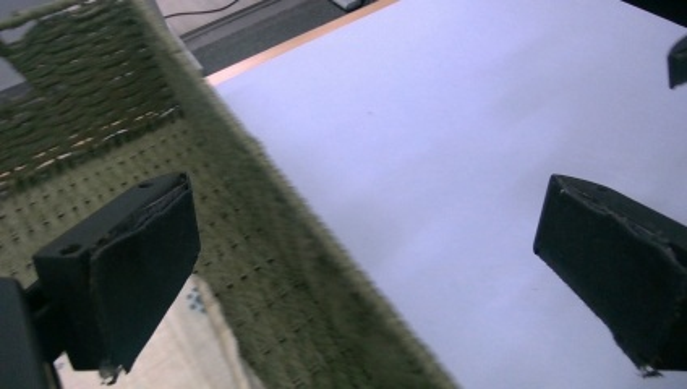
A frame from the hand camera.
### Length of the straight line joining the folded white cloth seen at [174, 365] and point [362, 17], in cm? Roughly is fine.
About 39 centimeters, straight-line.

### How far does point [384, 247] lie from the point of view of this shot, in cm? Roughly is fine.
Point [384, 247] sits about 25 centimeters away.

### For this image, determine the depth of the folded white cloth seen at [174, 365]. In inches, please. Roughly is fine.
I'd say 7 inches.

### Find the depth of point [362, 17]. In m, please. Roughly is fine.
The depth is 0.41 meters.

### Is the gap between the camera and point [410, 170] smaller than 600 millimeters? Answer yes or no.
Yes

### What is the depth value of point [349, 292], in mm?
Estimated at 129 millimeters.

